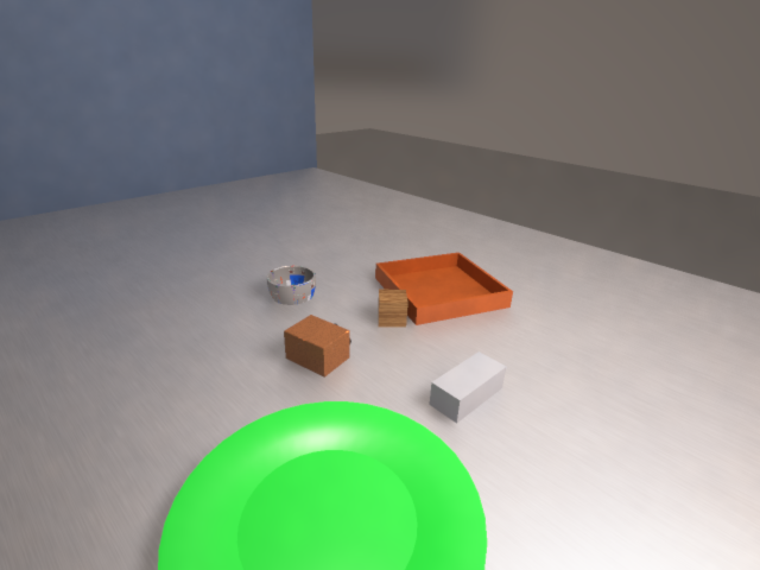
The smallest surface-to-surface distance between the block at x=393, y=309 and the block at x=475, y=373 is 12.3 centimetres.
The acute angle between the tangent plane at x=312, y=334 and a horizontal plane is 0 degrees.
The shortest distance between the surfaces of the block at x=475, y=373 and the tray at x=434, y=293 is 11.7 centimetres.
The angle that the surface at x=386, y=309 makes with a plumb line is 1 degree.
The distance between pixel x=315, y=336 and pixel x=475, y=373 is 18.3 centimetres.
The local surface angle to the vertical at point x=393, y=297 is 88 degrees.
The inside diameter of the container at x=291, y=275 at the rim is 6.5 centimetres.
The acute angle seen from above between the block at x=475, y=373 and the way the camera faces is 46 degrees.
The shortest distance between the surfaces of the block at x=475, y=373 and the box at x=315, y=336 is 11.8 centimetres.
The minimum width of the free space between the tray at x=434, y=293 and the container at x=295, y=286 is 10.5 centimetres.
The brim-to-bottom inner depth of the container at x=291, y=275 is 3.0 centimetres.
